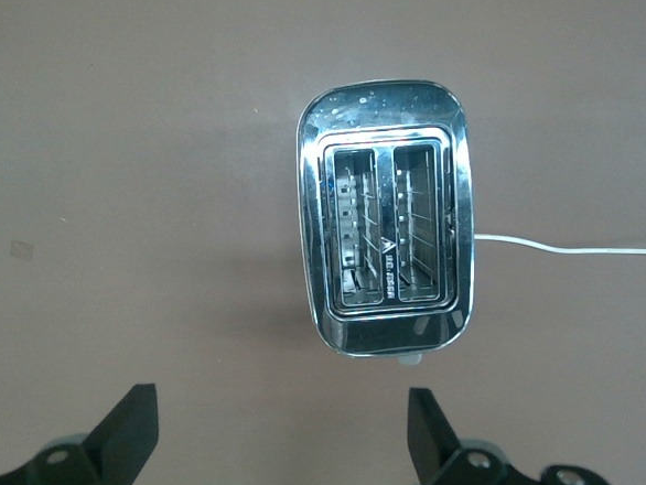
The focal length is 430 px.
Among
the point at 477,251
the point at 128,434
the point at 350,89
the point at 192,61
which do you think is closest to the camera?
the point at 128,434

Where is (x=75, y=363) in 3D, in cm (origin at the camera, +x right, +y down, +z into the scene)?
(-34.3, 16.7, 58.0)

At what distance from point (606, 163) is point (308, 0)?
1.443 ft

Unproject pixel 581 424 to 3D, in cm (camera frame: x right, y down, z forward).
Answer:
(36.9, 26.1, 61.1)

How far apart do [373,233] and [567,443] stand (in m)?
0.48

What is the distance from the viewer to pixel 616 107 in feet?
1.81

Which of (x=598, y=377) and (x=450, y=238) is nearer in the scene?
(x=450, y=238)

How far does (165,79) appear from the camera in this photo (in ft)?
1.75

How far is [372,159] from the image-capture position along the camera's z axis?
0.38 m

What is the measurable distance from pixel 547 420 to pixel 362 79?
1.765 ft

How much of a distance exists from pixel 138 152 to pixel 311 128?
291 millimetres

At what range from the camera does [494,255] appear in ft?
1.89

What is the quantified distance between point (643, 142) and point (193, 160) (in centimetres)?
58.6

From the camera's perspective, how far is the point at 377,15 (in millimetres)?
531

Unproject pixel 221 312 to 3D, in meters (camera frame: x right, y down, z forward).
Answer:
(-0.139, 0.095, 0.577)

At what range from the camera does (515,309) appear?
58.6 cm

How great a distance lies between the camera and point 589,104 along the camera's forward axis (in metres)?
0.55

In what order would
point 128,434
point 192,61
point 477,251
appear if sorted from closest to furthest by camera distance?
point 128,434 < point 192,61 < point 477,251

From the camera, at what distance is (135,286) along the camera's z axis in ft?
1.87

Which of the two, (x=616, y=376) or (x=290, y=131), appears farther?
(x=616, y=376)

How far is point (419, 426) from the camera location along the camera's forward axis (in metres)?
0.13

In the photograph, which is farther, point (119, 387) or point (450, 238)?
point (119, 387)

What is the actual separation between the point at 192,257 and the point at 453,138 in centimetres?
36.5
